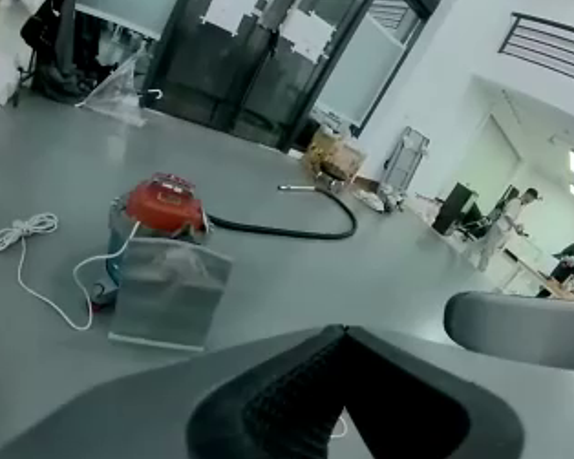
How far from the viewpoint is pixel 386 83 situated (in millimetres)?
3188

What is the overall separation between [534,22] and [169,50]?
507.9cm

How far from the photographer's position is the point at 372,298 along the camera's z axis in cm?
162.2

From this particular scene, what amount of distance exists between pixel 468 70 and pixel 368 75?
1.751 metres

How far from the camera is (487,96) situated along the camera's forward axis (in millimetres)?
3649

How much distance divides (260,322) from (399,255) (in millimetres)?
1699

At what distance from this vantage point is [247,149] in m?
2.810

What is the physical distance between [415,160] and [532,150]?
4.846 metres

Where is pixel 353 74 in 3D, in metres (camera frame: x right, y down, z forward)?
(0.777, -1.922, 3.000)

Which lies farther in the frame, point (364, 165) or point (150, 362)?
point (364, 165)

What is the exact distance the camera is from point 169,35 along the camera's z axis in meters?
2.048

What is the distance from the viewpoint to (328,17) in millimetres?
2416

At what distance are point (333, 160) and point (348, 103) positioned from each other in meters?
0.884

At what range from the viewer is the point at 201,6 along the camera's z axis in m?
2.003

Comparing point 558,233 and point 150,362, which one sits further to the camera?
point 558,233

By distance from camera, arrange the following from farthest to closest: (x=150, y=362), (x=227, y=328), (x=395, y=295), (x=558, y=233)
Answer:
(x=558, y=233), (x=395, y=295), (x=227, y=328), (x=150, y=362)

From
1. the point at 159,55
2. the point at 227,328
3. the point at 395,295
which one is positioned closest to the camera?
the point at 227,328

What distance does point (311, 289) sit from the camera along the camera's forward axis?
1462mm

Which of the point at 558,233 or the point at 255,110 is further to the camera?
the point at 558,233

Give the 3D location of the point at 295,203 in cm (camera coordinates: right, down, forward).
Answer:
(6.4, -20.8, 225.2)

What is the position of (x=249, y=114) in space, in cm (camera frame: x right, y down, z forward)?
(-43.9, -124.7, 288.1)

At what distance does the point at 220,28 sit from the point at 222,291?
250.1 cm

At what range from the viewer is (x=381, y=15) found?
264.5 cm
